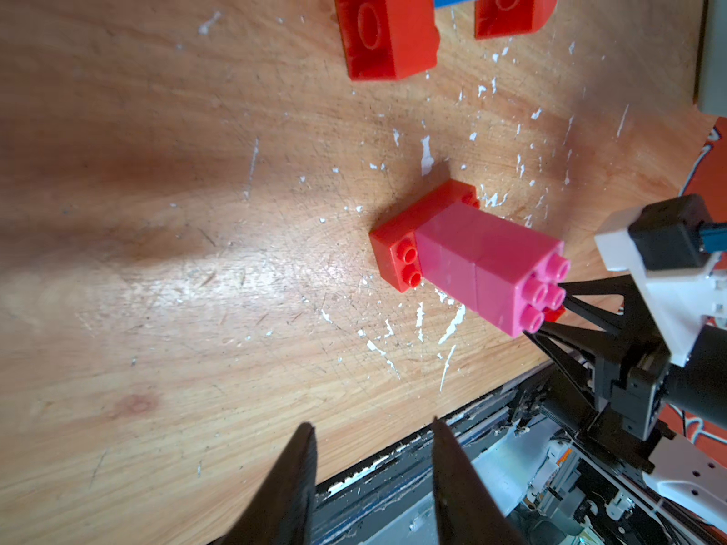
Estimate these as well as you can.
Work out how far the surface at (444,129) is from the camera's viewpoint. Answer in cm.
16.1 cm

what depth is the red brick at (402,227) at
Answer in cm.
15.8 cm

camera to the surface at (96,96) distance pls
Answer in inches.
3.4 in

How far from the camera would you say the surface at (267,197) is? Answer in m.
0.124 m

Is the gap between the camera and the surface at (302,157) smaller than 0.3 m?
yep

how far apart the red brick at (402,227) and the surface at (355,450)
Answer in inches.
6.9 in

